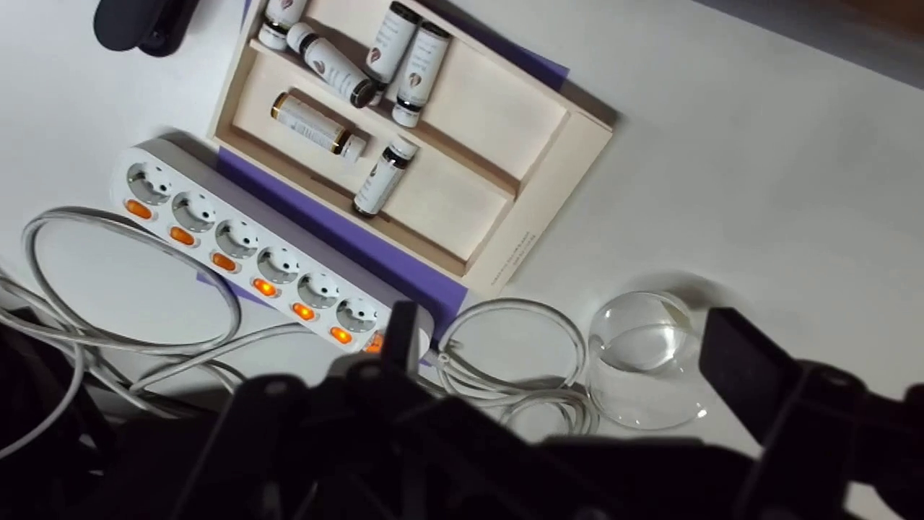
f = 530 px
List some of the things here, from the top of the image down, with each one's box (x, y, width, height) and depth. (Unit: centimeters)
- wooden tray: [211, 0, 401, 295]; 45.6 cm
- small glass bottle: [364, 1, 57, 104]; 40.0 cm
- purple sheet: [218, 6, 351, 333]; 52.8 cm
- small glass bottle: [287, 22, 89, 86]; 40.4 cm
- small glass bottle: [392, 22, 59, 105]; 40.3 cm
- small glass bottle: [271, 92, 96, 70]; 43.9 cm
- small glass bottle: [353, 137, 66, 81]; 44.8 cm
- white power strip: [111, 139, 299, 213]; 48.4 cm
- white cable: [0, 208, 310, 252]; 57.7 cm
- clear glass cup: [588, 292, 127, 138]; 54.0 cm
- white cable: [425, 298, 174, 137]; 56.1 cm

